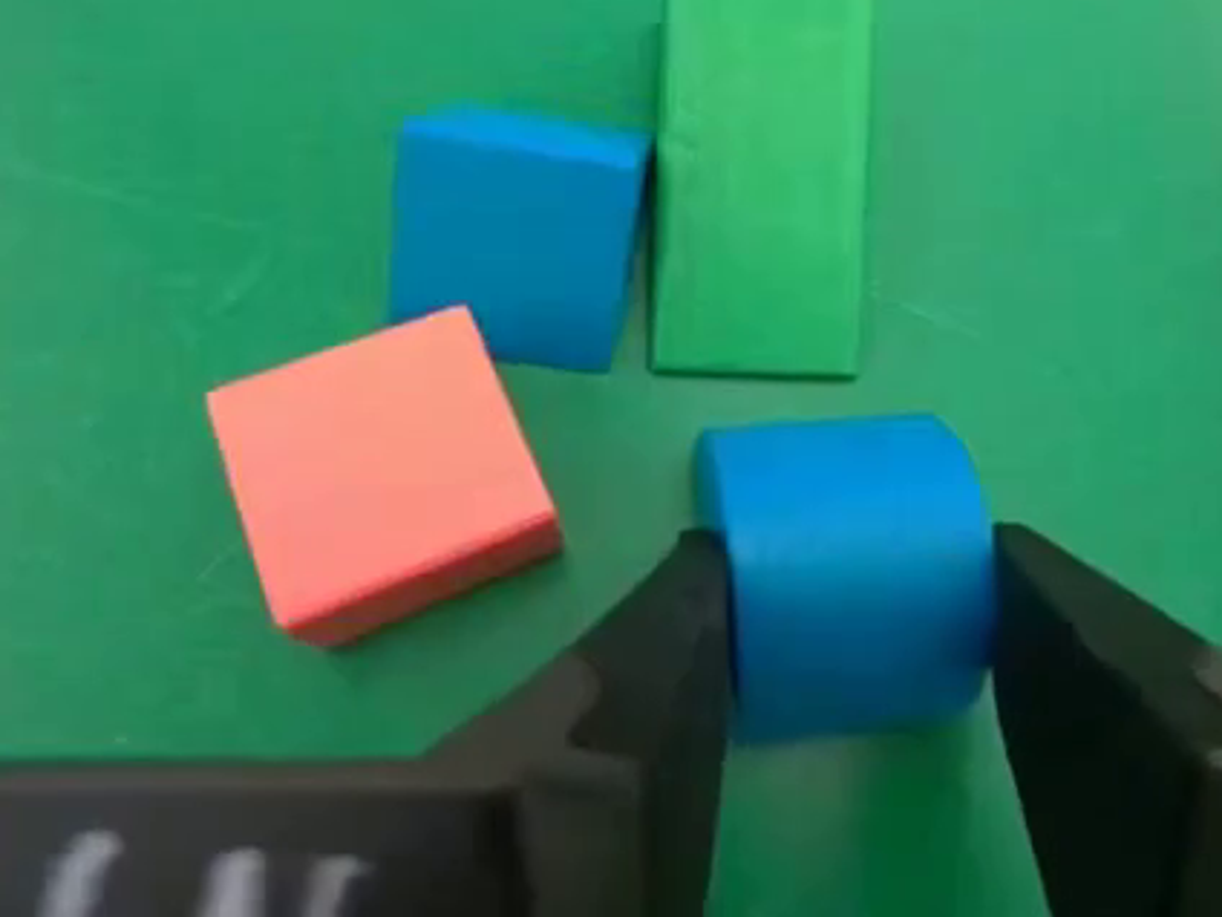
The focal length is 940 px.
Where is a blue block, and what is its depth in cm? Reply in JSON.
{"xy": [514, 206], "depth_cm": 11.5}
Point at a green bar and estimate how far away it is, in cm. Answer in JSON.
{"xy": [765, 90], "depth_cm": 12.8}
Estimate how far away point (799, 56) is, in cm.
12.8
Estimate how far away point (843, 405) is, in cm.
12.7
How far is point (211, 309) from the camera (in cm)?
12.2
